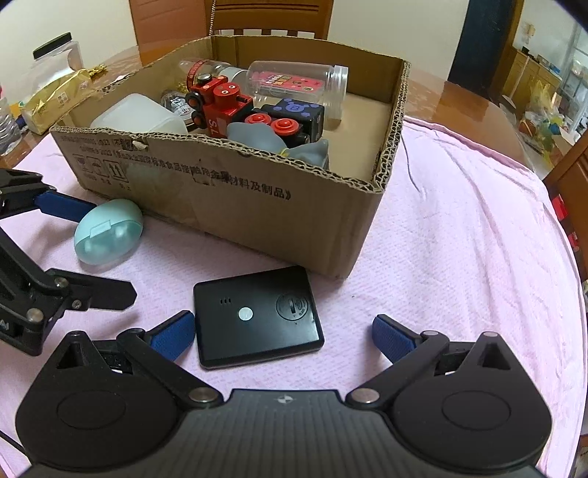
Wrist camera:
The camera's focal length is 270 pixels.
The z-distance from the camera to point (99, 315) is six inches.
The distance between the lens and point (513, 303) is six inches.
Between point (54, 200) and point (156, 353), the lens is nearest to point (156, 353).
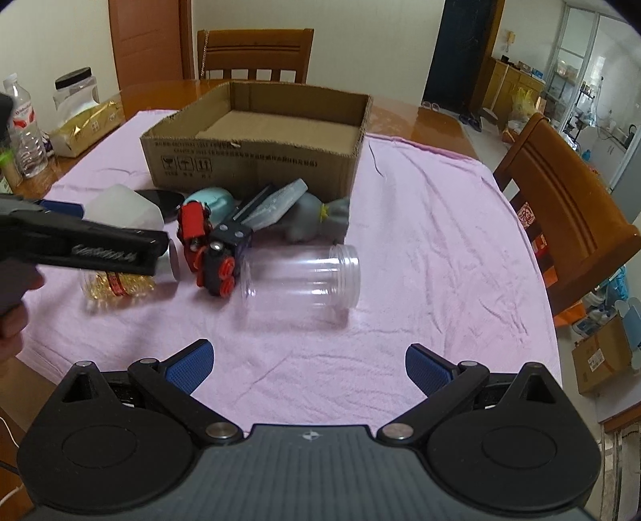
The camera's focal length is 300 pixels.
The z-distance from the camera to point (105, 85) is forty-two inches.
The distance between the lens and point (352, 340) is nine inches.
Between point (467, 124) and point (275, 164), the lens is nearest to point (275, 164).
